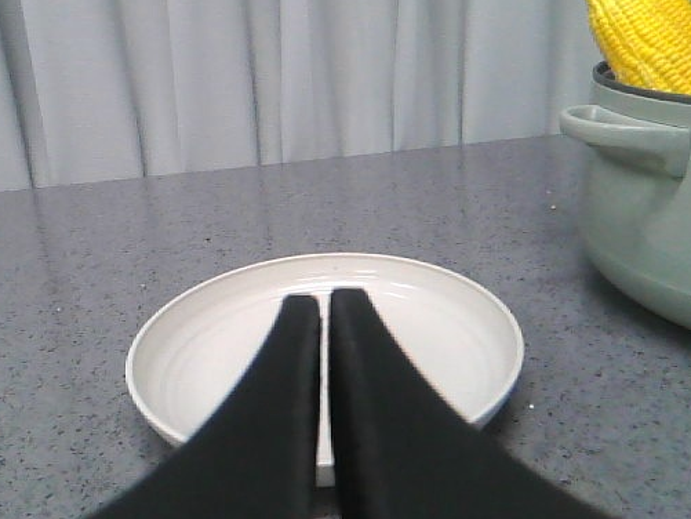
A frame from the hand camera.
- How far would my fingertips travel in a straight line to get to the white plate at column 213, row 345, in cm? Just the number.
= 27
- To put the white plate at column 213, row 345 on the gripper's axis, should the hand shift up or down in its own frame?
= down
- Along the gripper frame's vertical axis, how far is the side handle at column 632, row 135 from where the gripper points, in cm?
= down by 4
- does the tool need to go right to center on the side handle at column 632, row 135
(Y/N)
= Y
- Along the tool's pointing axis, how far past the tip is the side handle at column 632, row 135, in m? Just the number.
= 0.21
